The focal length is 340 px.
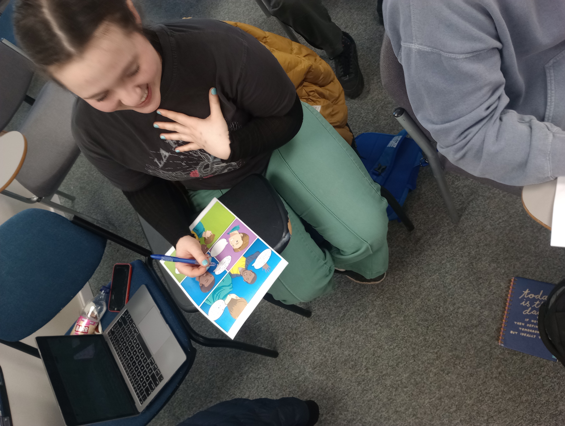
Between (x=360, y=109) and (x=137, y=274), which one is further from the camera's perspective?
(x=360, y=109)

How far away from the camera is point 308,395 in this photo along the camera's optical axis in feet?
4.38

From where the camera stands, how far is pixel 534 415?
1.09 m

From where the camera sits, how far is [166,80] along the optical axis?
0.69 m

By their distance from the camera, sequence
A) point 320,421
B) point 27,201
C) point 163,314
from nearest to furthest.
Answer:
1. point 163,314
2. point 320,421
3. point 27,201

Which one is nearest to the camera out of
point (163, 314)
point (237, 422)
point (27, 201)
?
point (237, 422)

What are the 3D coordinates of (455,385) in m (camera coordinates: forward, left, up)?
(1.18, -0.60, -0.59)

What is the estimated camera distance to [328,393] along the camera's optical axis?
1312mm

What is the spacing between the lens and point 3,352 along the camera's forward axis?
4.23 ft

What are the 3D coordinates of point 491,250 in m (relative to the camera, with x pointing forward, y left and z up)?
(1.28, -0.77, -0.14)

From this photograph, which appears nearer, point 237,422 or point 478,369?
point 237,422

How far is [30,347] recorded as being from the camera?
47.6 inches

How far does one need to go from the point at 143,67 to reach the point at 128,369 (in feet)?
3.00

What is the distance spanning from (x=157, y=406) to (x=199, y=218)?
591 mm

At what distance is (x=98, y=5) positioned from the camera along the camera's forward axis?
1.68ft

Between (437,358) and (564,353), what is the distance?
38cm

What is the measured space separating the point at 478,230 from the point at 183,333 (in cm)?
112

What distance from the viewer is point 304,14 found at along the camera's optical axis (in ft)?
4.72

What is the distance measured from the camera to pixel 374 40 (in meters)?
1.70

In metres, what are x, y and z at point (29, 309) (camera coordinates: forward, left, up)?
(1.07, 0.78, -0.30)

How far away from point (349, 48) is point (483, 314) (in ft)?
4.18

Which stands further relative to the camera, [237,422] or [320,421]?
[320,421]

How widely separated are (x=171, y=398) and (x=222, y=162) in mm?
1150
